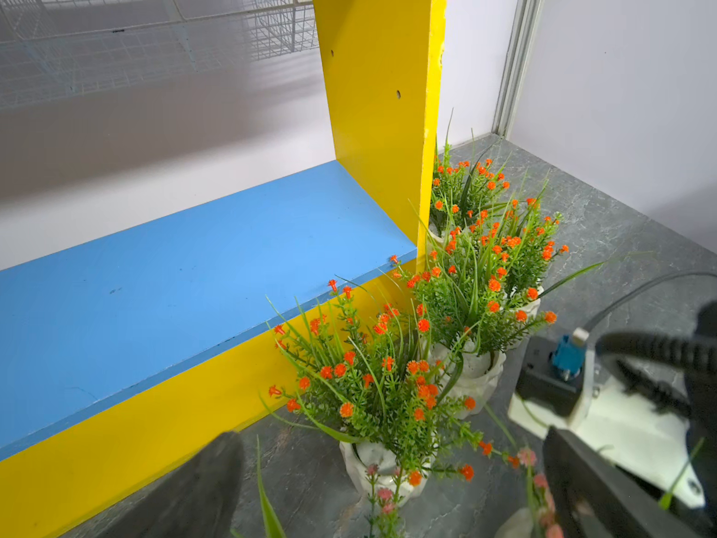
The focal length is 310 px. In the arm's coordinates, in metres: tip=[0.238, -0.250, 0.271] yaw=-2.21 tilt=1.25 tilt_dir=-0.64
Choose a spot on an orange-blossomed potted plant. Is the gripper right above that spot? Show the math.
Orange-blossomed potted plant: at (373, 384)
Where the gripper would land: (389, 522)
Gap right in the picture ≈ -0.011 m
Gap up in the picture ≈ 0.073 m
Picture right, in the arm's axes = (cos(yaw), sin(yaw)) = (cos(-2.21), sin(-2.21)) = (-0.597, -0.803)
Picture up, in the arm's axes = (-sin(yaw), cos(yaw)) = (0.803, -0.597)
Move = gap right × picture right + gap up × picture up = -0.011 × (-0.597, -0.803) + 0.073 × (0.803, -0.597) = (0.065, -0.035) m
Goal = tip + move = (0.238, -0.250) + (0.065, -0.035) = (0.303, -0.285) m
Distance to move = √(0.065² + (-0.035)²) = 0.074 m
Lined up (within 0.02 m)? 0.074 ≥ 0.02, so no
